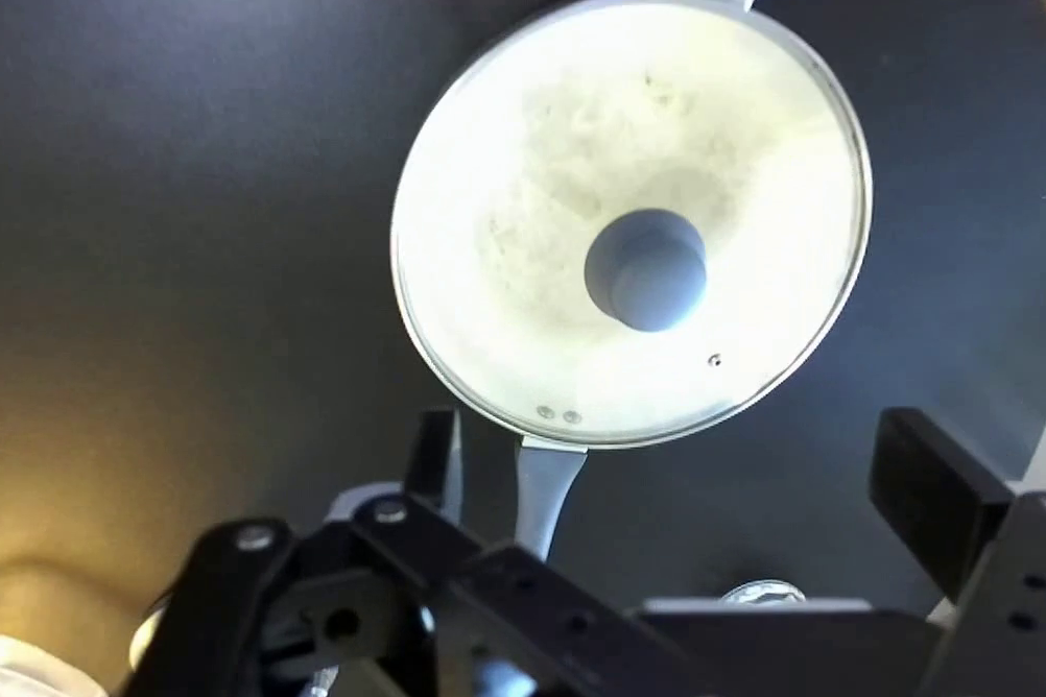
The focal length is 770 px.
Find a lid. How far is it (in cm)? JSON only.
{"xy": [522, 198], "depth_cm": 48.1}
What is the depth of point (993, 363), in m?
0.595
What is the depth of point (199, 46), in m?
0.424
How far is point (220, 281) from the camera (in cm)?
49.3
